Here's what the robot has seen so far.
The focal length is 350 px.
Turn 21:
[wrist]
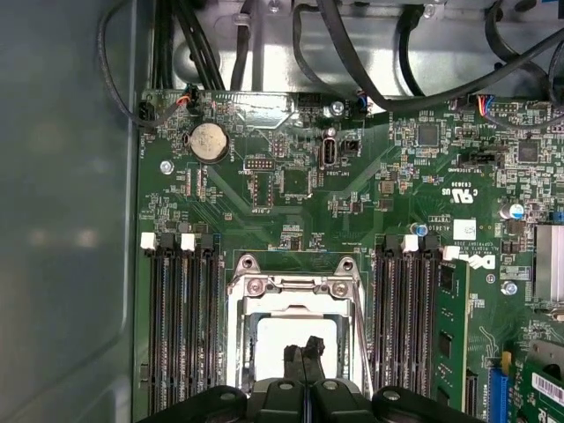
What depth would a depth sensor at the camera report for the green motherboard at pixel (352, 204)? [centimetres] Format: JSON {"result_cm": 19.8}
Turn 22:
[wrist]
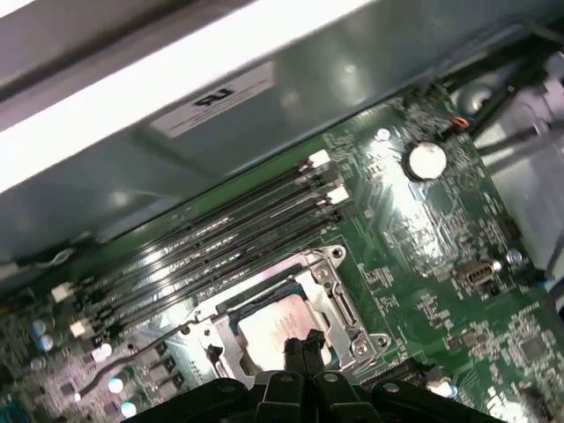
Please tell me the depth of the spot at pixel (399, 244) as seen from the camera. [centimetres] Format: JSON {"result_cm": 19.6}
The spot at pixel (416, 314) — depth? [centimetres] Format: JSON {"result_cm": 19.6}
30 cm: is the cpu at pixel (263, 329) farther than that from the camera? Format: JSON {"result": false}
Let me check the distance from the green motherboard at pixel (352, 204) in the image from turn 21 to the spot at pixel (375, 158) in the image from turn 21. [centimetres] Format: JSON {"result_cm": 2.9}
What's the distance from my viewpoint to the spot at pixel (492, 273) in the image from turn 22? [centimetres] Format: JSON {"result_cm": 18.2}
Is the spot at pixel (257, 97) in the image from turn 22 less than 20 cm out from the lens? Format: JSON {"result": true}
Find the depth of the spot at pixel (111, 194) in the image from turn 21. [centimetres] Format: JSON {"result_cm": 17.2}
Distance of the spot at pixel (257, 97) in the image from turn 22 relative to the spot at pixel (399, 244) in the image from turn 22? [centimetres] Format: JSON {"result_cm": 13.3}
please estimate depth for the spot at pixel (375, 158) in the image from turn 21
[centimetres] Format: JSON {"result_cm": 19.8}
